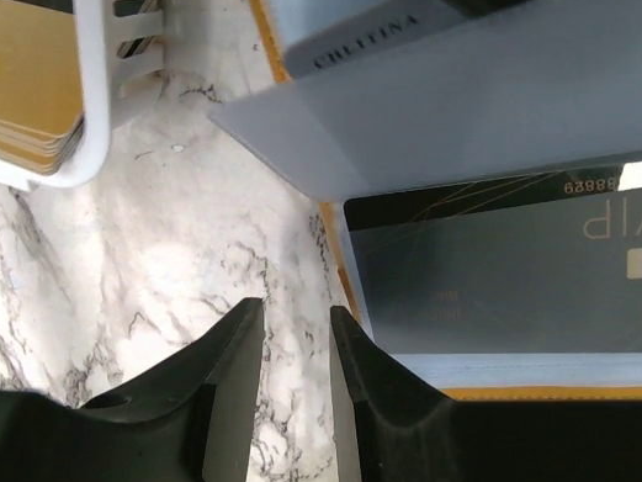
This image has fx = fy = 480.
- distance camera to the point at column 430, row 138: 11 centimeters.
- distance camera to the point at column 361, row 322: 16 centimeters.
- distance camera to the point at column 357, row 292: 15 centimeters.
- distance camera to the point at column 93, row 332: 21 centimeters.
